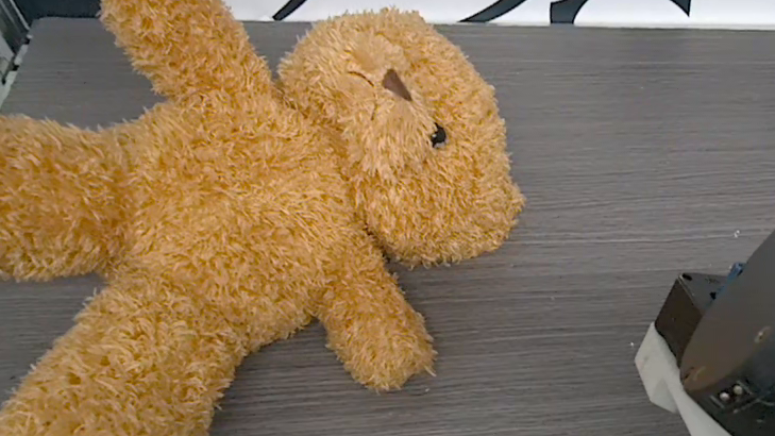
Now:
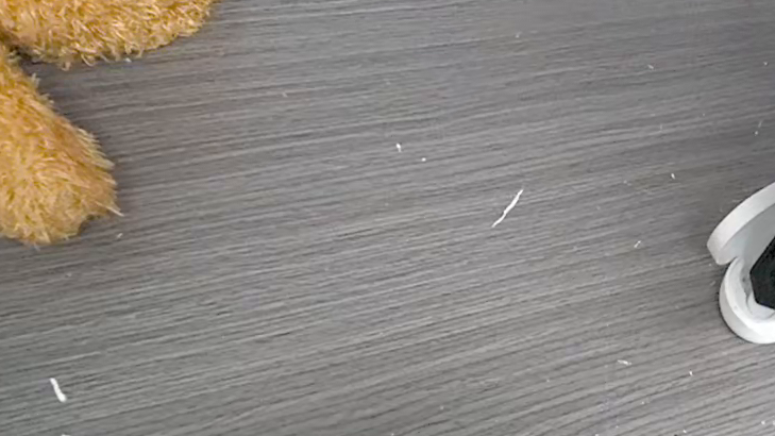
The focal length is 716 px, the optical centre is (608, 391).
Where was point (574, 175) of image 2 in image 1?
hidden
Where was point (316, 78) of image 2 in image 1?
[575, 287]
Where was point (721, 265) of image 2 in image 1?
out of view
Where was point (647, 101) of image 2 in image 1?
out of view
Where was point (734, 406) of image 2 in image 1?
out of view
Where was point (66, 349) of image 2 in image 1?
out of view
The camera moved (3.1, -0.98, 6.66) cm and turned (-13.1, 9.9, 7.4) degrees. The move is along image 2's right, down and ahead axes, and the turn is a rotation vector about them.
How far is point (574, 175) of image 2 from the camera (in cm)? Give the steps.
Match in image 1: hidden, so can't triangulate
Depth: about 34.3 cm
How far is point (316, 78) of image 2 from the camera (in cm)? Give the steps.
Match in image 1: (575, 287)
Lens distortion: small, but non-square pixels can throw off triangulation
Depth: about 33.3 cm
